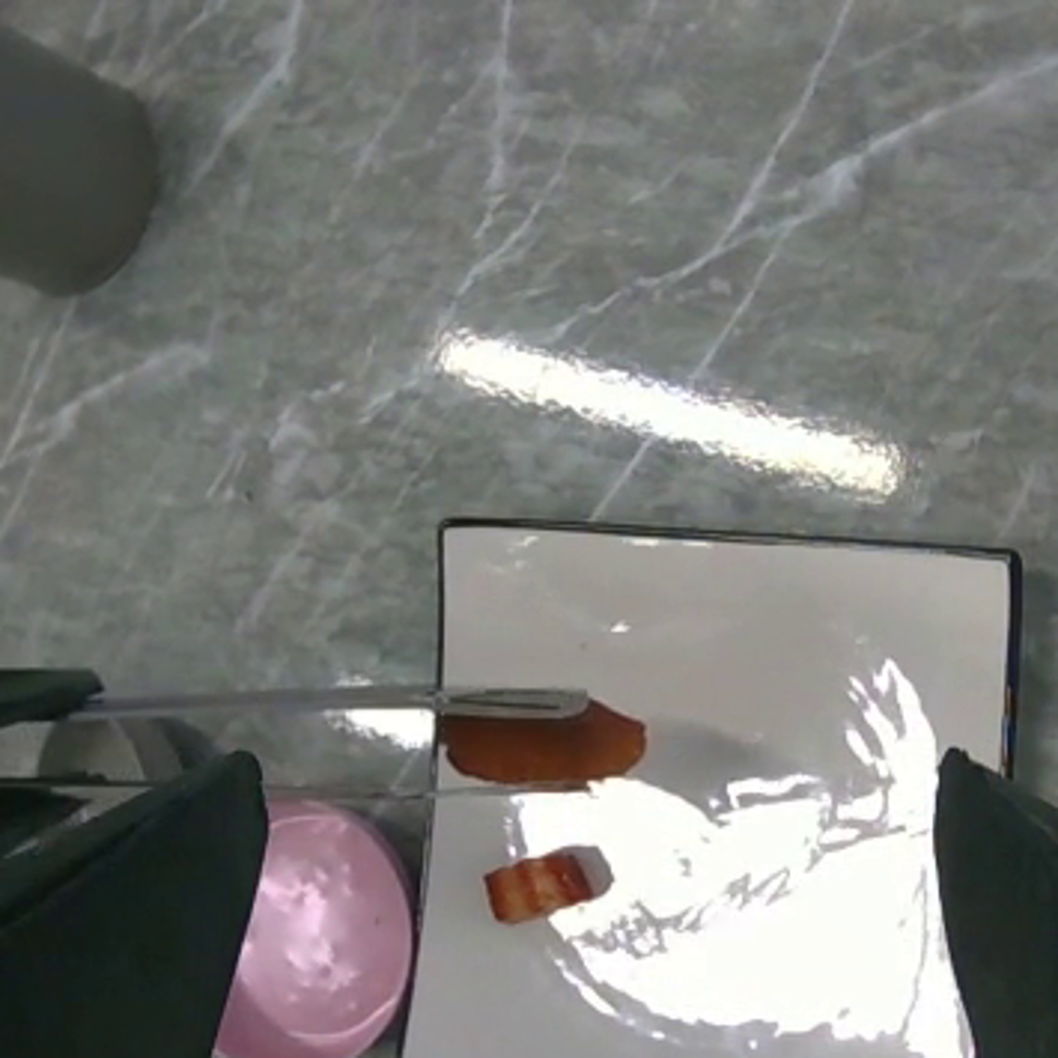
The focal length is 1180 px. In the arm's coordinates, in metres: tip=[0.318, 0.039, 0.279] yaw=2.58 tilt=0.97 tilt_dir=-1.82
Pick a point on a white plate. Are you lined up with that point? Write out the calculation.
White plate: pixel (752, 1002)
Where the gripper would land if lowered vertically: (944, 718)
Offset right in the picture ~ -0.067 m
Offset up in the picture ~ -0.099 m
Picture right, in the arm's axes = (cos(yaw), sin(yaw)) = (cos(2.58), sin(2.58)) = (-0.846, 0.533)
Picture up, in the arm's axes = (-sin(yaw), cos(yaw)) = (-0.533, -0.846)
Move = offset right * picture right + offset up * picture up = -0.067 * (-0.846, 0.533) + (-0.099) * (-0.533, -0.846) = (0.109, 0.048) m
Target = tip + move = (0.318, 0.039) + (0.109, 0.048) = (0.427, 0.087) m
Distance to move = sqrt(0.109**2 + 0.048**2) = 0.119 m
Lined up (within 0.02 m)? 0.119 >= 0.02, so no
